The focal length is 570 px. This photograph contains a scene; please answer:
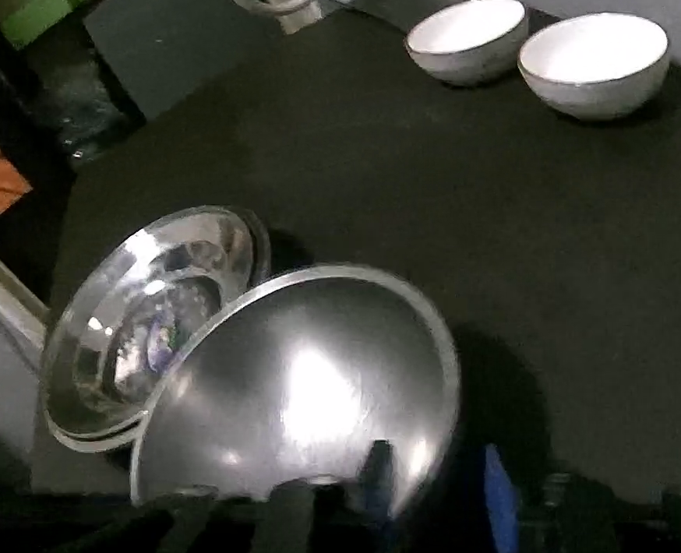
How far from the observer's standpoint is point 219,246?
0.32m

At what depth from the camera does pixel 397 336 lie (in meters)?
0.19

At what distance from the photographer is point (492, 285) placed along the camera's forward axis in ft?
0.83

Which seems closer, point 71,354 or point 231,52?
point 71,354

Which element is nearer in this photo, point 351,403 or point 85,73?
point 351,403

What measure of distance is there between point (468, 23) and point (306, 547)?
0.39 meters

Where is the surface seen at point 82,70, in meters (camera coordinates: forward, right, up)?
(1.789, -0.922, 0.714)

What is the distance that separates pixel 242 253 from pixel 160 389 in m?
0.11

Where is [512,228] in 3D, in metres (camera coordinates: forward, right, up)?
(0.269, 0.082, 0.024)

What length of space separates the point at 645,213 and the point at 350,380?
15.4 centimetres

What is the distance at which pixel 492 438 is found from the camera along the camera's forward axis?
202 mm

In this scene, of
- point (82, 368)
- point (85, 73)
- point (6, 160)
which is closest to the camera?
point (82, 368)

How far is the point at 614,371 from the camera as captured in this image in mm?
195

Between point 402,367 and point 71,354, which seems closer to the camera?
point 402,367

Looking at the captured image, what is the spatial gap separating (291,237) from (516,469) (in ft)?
0.67

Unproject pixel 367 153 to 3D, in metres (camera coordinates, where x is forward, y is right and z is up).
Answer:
(0.374, 0.016, 0.080)

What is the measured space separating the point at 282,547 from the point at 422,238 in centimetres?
23.4

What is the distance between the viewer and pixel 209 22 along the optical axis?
1144 mm

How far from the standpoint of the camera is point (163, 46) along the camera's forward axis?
115.7cm

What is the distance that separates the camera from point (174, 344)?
30.9 centimetres

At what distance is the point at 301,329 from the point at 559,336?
0.10 meters

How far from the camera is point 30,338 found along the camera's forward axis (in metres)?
1.03

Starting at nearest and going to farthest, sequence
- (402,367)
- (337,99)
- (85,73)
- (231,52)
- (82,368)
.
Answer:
1. (402,367)
2. (82,368)
3. (337,99)
4. (231,52)
5. (85,73)
